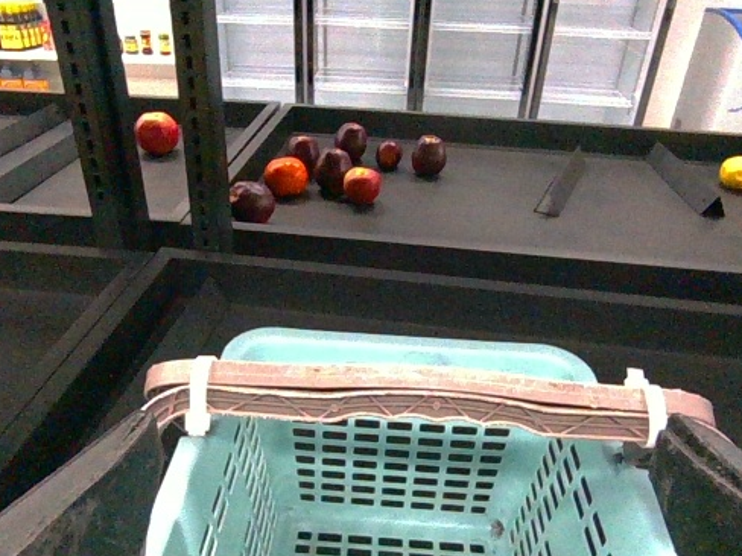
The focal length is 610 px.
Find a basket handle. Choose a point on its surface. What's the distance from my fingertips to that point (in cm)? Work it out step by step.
Where the fingertips would meet: at (400, 429), depth ~ 10.2 cm
Basket handle: at (190, 389), depth ~ 27.8 cm
Ahead = object depth - fingertip depth = 27.8 - 10.2 = 17.6 cm
Right of the fingertips ~ -8.1 cm
Down from the fingertips ~ 1.9 cm
Total distance = sqrt(ahead**2 + right**2 + down**2) = sqrt(17.6**2 + (-8.1)**2 + 1.9**2) = 19.5 cm
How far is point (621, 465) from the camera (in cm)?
37.6
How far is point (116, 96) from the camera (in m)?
0.818
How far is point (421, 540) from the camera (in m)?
0.552
